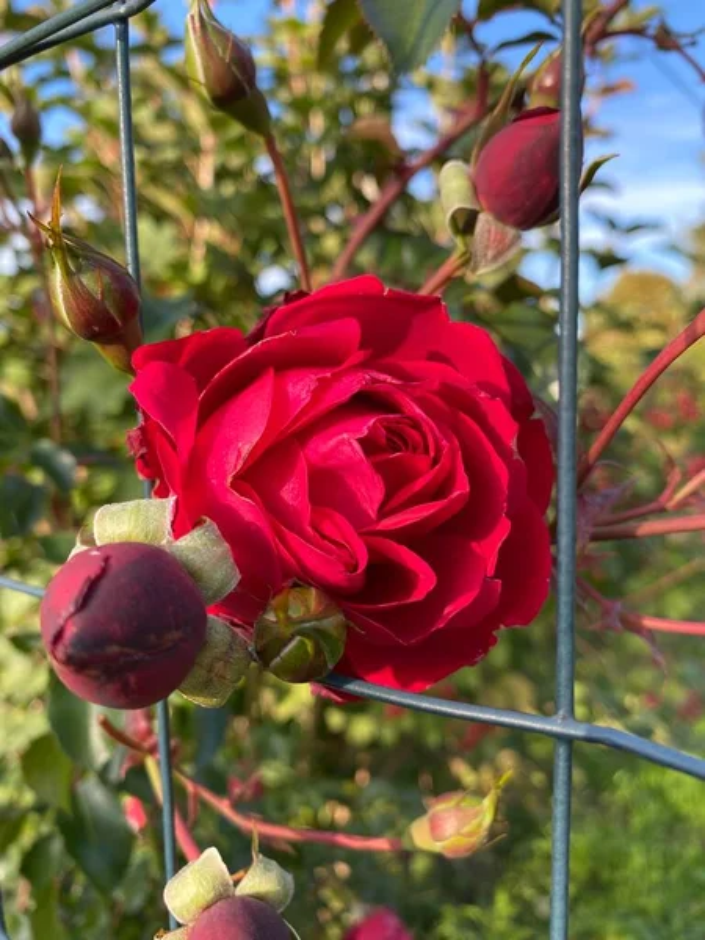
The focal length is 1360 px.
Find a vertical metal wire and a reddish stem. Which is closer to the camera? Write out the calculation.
Vertical metal wire: pixel (133, 270), depth ≈ 25.2 cm
Reddish stem: pixel (47, 310), depth ≈ 44.5 cm
Depths: 25.2 < 44.5
Closer to the camera: vertical metal wire
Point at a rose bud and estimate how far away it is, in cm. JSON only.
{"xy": [93, 293], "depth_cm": 24.1}
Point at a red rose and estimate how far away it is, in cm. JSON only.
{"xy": [361, 472], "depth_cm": 22.2}
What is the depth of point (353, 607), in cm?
22.1
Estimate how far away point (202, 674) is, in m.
0.214
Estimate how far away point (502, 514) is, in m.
0.223
